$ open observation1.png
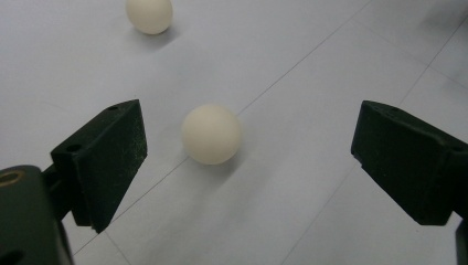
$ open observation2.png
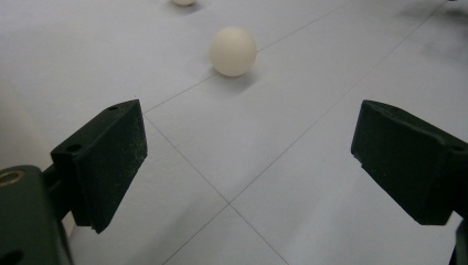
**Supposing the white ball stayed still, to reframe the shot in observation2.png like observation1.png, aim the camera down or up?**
up

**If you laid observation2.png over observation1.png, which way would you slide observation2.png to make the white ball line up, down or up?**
down

